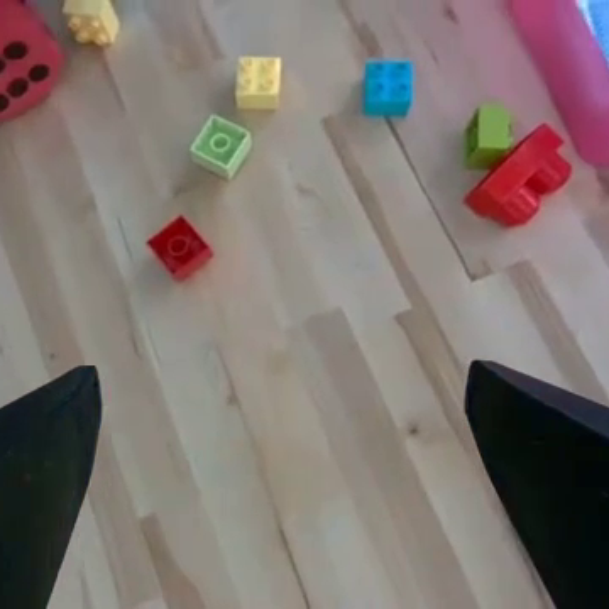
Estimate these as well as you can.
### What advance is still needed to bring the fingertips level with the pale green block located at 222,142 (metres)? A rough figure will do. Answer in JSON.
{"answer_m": 0.31}

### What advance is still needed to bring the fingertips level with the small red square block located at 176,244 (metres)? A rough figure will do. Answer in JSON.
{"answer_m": 0.27}

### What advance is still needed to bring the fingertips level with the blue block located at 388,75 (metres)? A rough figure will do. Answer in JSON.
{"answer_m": 0.32}

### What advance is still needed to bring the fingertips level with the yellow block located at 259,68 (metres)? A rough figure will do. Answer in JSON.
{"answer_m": 0.34}

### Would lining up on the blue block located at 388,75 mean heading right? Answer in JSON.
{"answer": true}

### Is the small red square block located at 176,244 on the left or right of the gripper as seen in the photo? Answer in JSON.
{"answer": "left"}

